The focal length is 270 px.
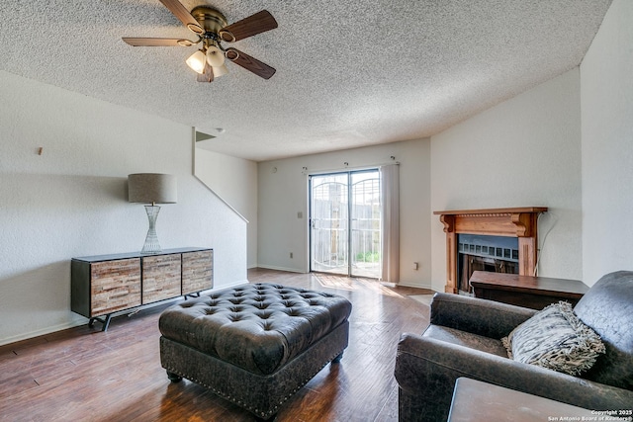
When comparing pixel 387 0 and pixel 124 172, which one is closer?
pixel 387 0

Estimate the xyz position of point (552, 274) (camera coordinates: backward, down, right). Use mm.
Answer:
(-2586, 597, 2225)

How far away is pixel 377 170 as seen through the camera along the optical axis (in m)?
5.00

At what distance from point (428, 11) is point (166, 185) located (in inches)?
113

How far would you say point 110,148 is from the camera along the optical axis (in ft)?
10.2

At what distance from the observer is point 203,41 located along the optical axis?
189 centimetres

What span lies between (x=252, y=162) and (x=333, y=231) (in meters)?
2.45

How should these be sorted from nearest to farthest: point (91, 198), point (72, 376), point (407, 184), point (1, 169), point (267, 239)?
point (72, 376) < point (1, 169) < point (91, 198) < point (407, 184) < point (267, 239)

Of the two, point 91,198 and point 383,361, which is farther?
point 91,198

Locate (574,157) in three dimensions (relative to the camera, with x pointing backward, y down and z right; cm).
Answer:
(-246, -48, 231)

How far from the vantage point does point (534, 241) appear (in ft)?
8.95

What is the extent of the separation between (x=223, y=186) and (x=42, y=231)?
310 centimetres

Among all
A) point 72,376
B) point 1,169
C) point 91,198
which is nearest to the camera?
point 72,376

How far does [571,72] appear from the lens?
2451 millimetres

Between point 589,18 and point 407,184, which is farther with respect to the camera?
point 407,184

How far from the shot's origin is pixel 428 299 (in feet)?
12.3

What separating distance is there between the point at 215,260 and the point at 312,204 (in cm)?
232

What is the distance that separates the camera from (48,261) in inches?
104

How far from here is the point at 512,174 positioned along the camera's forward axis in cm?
302

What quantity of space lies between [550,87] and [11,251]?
205 inches

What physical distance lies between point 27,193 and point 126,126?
1.17m

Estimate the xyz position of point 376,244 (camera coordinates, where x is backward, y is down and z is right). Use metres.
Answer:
(-5.02, 0.62, 1.10)

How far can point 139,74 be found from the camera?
8.31ft
